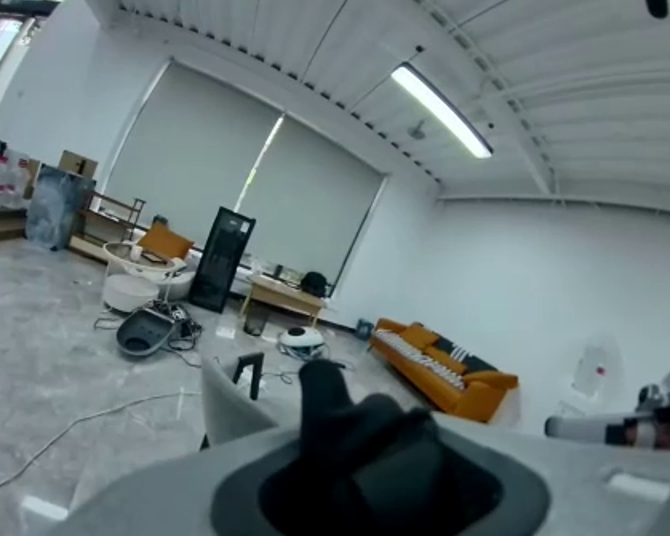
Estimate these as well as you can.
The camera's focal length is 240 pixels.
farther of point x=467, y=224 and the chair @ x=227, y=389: Point x=467, y=224
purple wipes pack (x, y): Not found
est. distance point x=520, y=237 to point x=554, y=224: 1.3ft
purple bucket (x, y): Not in this picture
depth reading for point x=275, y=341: 7.6ft
